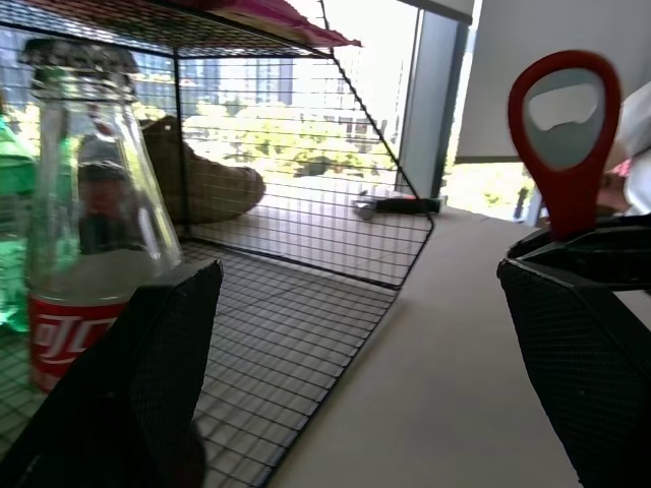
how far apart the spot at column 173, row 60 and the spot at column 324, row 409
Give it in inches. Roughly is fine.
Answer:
15 in
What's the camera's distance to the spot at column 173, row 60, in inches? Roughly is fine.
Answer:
16 in
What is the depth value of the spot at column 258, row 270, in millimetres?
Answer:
389 mm
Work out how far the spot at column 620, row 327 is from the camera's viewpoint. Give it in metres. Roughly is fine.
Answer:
0.07 m
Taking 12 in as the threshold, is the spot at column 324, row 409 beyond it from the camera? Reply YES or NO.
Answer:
NO
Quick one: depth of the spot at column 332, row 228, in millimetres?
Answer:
517 mm
